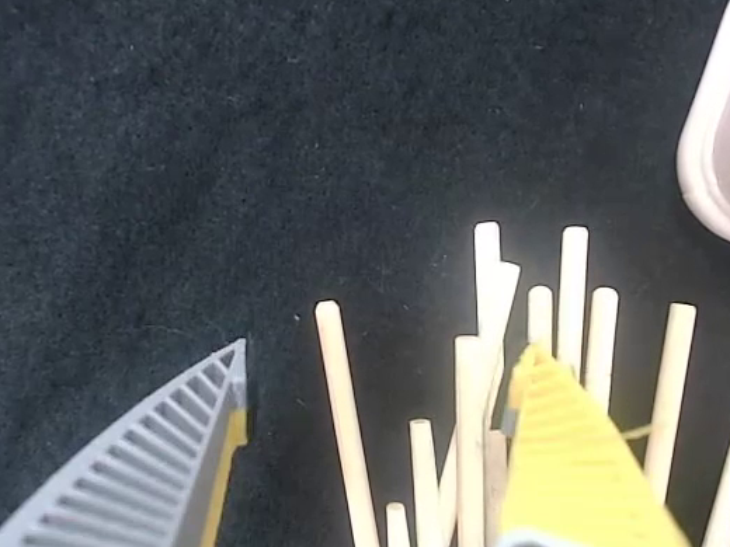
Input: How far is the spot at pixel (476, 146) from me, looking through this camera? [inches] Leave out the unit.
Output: 6
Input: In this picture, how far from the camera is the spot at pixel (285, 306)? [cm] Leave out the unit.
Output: 15
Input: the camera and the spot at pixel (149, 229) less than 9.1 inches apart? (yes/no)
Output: Yes
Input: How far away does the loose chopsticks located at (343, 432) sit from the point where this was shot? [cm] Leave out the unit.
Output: 15
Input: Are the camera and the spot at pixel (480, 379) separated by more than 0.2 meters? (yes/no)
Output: No
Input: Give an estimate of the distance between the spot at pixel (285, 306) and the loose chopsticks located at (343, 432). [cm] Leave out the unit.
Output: 3
